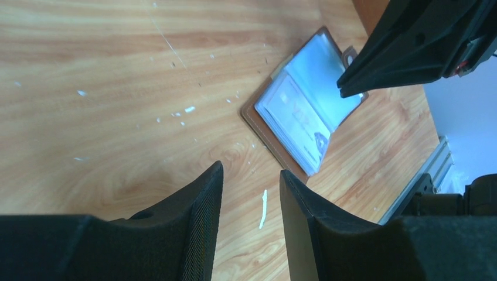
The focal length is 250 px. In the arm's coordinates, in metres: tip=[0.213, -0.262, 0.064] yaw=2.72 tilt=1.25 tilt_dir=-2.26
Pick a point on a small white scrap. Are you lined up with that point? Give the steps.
Small white scrap: pixel (264, 208)
Spot straight below the gripper: (205, 183)
Gap right in the image: about 0.061 m
Gap up in the image: about -0.016 m
Image right, in the arm's axes = (cos(yaw), sin(yaw)) = (cos(2.72), sin(2.72)) = (-0.912, 0.409)
Image up, in the arm's axes = (-sin(yaw), cos(yaw)) = (-0.409, -0.912)
Move = gap right * image right + gap up * image up = 0.061 * (-0.912, 0.409) + (-0.016) * (-0.409, -0.912) = (-0.049, 0.040) m
Target = tip + move = (0.213, -0.262) + (-0.049, 0.040) = (0.164, -0.222) m
Distance to move = sqrt((-0.049)^2 + 0.040^2) = 0.063 m
Lined up (within 0.02 m)? 0.063 >= 0.02, so no
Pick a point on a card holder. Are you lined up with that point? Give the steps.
Card holder: pixel (305, 112)
Spot straight below the gripper: (205, 183)
Gap right in the image: about 0.101 m
Gap up in the image: about 0.081 m
Image right, in the arm's axes = (cos(yaw), sin(yaw)) = (cos(2.72), sin(2.72)) = (-0.912, 0.409)
Image up, in the arm's axes = (-sin(yaw), cos(yaw)) = (-0.409, -0.912)
Move = gap right * image right + gap up * image up = 0.101 * (-0.912, 0.409) + 0.081 * (-0.409, -0.912) = (-0.125, -0.033) m
Target = tip + move = (0.213, -0.262) + (-0.125, -0.033) = (0.088, -0.295) m
Distance to move = sqrt((-0.125)^2 + (-0.033)^2) = 0.129 m
Lined up (within 0.02 m)? 0.129 >= 0.02, so no
